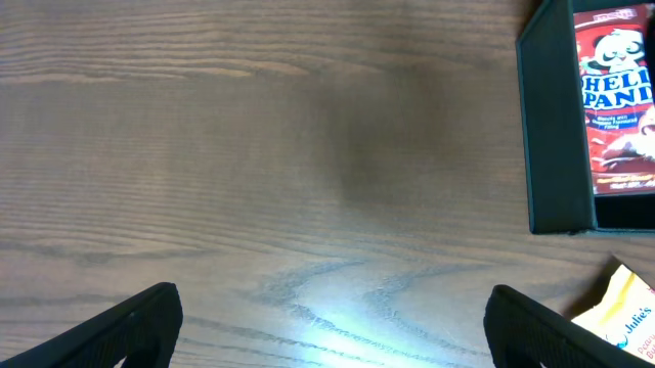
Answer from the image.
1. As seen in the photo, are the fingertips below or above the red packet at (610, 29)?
below
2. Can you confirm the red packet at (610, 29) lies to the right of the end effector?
yes
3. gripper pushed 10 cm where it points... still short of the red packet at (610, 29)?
yes
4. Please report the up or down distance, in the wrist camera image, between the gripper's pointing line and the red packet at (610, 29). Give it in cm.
up 6.8
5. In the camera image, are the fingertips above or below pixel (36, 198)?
below
